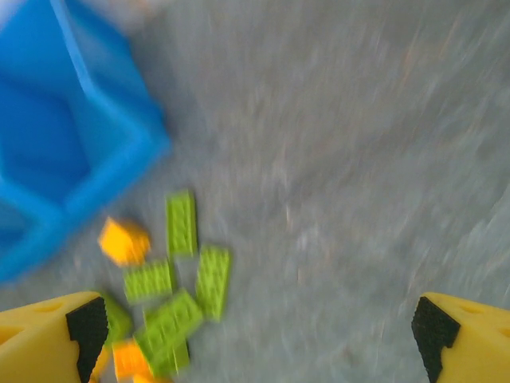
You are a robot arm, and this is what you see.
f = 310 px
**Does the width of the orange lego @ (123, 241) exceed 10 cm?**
no

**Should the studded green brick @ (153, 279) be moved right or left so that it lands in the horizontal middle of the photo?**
right

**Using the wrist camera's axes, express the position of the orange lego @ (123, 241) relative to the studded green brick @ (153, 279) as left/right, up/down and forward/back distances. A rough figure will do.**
3 cm left; 4 cm up; 0 cm back

